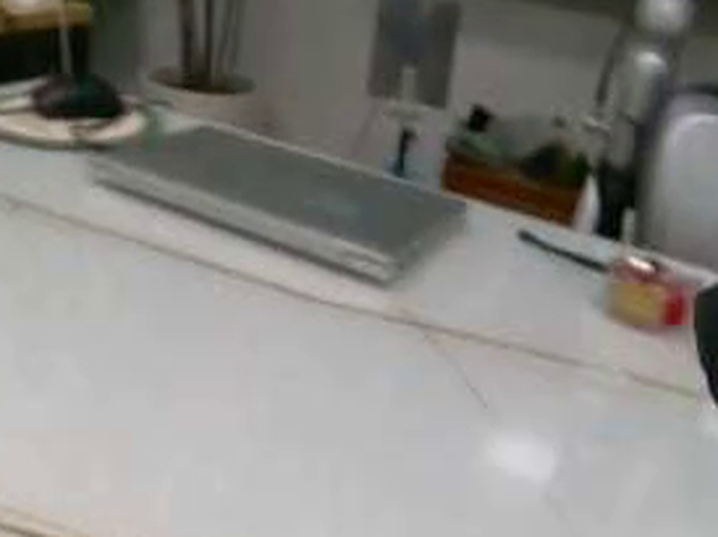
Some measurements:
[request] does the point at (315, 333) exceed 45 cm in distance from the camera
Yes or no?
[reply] yes
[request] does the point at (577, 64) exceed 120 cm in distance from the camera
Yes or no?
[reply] yes
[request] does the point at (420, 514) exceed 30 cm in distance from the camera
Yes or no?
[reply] yes
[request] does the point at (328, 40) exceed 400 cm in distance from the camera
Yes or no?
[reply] no
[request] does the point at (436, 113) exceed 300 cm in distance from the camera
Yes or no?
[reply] no
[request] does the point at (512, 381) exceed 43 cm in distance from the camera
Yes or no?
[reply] yes
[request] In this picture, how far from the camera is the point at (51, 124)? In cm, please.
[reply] 90.3 cm or so.
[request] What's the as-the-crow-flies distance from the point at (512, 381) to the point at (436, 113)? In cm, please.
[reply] Straight line: 160.3 cm.
